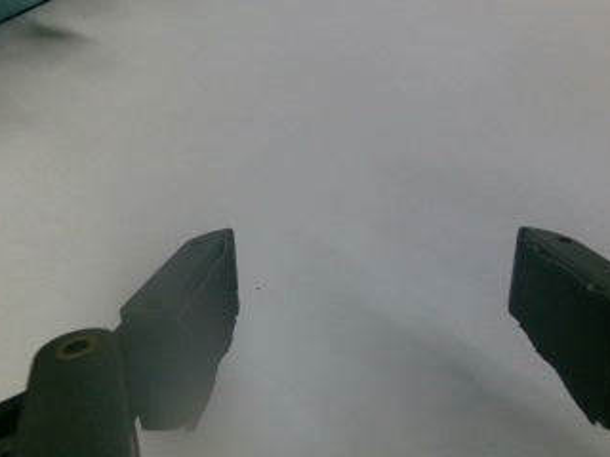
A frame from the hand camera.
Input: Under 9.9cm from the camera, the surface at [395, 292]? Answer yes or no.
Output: No
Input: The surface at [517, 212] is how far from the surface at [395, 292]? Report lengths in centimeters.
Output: 5.9cm
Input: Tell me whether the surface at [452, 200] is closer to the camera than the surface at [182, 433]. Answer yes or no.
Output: No
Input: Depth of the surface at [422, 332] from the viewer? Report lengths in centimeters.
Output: 13.4cm
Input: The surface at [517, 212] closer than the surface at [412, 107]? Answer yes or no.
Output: Yes
